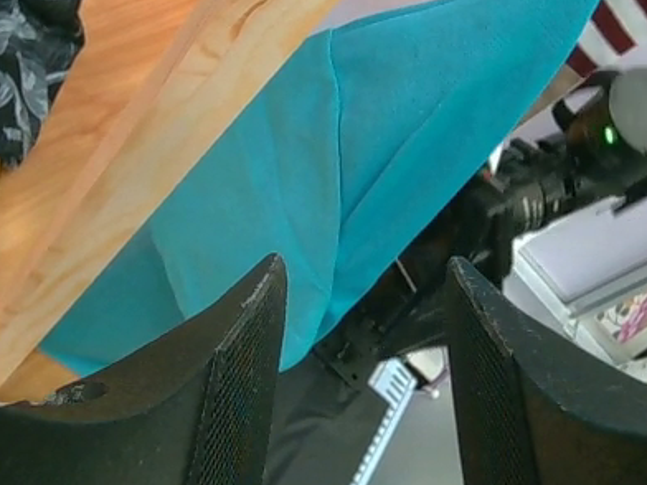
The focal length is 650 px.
Q1. Need depth of the spot at (575, 230) from the camera. Reply in plain English.
A1. The photo places the spot at (575, 230) at a depth of 33 inches.

Q2. From where the camera sits, does the spot at (63, 55) lie nearer than the spot at (81, 243)?
A2. No.

Q3. Between the spot at (81, 243) and the spot at (63, 55), what's the distance? Reply in plain English.
A3. The Euclidean distance from the spot at (81, 243) to the spot at (63, 55) measures 15 inches.

Q4. Tell me how far into the scene the spot at (631, 183) sits, measured from the camera. Reply in plain English.
A4. The distance from the camera to the spot at (631, 183) is 14 inches.

Q5. Compute the depth of the spot at (223, 447) in camera coordinates. Reply in plain English.
A5. Along the camera's viewing axis, the spot at (223, 447) is 4 inches out.

Q6. How far is the spot at (522, 251) located from the spot at (575, 230)? Reply in plain English.
A6. The spot at (522, 251) and the spot at (575, 230) sit about 3 inches from each other.

Q7. Give me the range from the camera to the spot at (522, 251). Reply in plain English.
A7. The z-distance from the camera to the spot at (522, 251) is 35 inches.

Q8. how far away is the spot at (85, 25) from the camera in this shot
Reply in plain English.
A8. The z-distance from the camera to the spot at (85, 25) is 24 inches.

